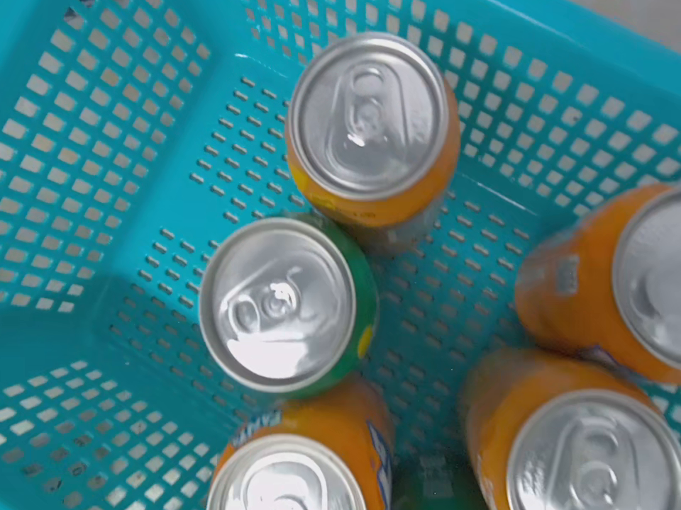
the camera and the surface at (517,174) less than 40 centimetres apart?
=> Yes
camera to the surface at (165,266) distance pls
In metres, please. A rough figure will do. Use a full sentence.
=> The distance from the camera to the surface at (165,266) is 0.29 metres.
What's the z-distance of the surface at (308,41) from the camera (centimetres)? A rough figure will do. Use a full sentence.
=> The surface at (308,41) appears at a camera distance of 26 centimetres.
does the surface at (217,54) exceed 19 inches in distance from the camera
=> No
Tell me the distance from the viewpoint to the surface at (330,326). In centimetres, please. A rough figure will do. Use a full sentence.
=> The range from the camera to the surface at (330,326) is 16 centimetres.
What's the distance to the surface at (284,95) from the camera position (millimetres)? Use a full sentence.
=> The camera sees the surface at (284,95) at a depth of 291 millimetres.
